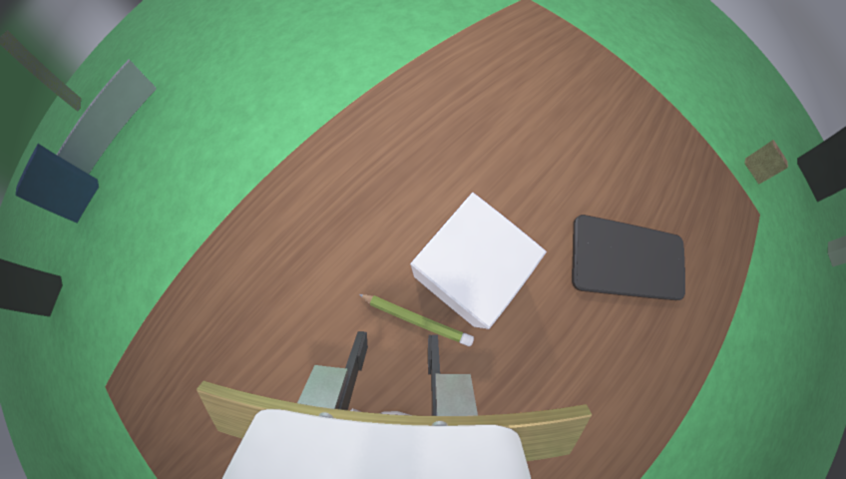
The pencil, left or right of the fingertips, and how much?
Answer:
Right by 0.3 inches.
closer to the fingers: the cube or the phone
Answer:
The cube.
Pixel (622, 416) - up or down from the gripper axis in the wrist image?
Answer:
Down.
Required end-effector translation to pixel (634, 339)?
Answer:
Right by 8.2 inches / down by 2.7 inches / forward by 2.9 inches.
